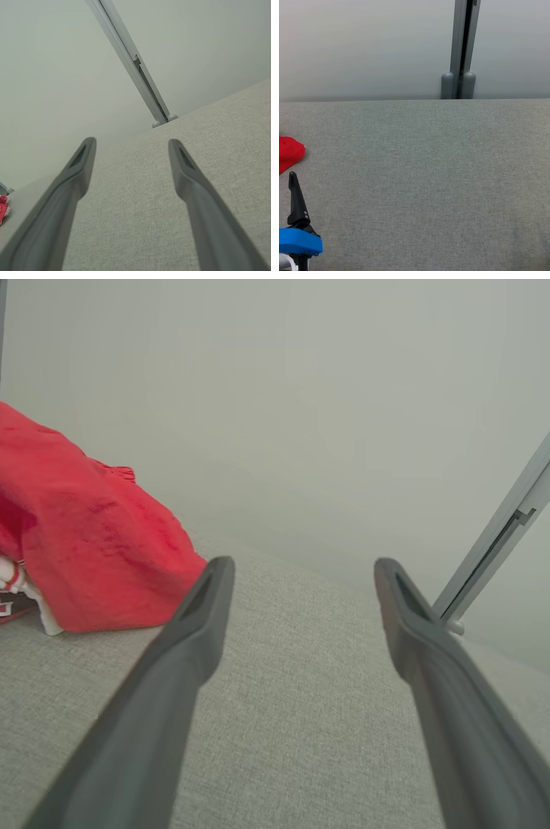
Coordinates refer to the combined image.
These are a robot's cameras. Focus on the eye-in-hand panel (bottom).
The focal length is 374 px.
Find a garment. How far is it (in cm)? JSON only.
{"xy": [19, 523], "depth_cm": 21.6}
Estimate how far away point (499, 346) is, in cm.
56.9
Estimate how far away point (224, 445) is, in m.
0.698
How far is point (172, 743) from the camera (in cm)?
6.7
